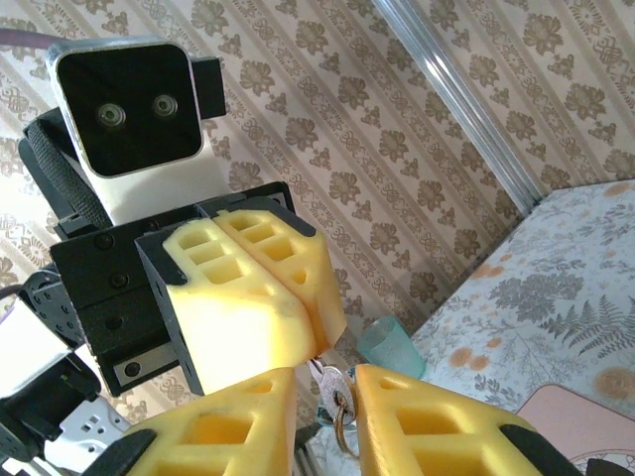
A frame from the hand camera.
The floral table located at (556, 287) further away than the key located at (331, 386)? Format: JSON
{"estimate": true}
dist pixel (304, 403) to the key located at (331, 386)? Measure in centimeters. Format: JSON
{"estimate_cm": 72.5}
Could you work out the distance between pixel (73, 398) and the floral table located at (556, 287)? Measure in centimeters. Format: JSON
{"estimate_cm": 63.9}
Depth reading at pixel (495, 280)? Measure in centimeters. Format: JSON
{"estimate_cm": 69.2}
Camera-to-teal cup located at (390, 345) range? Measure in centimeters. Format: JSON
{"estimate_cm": 58.9}
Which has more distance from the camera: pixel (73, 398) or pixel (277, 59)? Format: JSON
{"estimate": "pixel (277, 59)"}
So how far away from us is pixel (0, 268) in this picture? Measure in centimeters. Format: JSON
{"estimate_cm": 65.4}
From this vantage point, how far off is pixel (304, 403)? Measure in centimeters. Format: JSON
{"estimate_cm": 75.8}
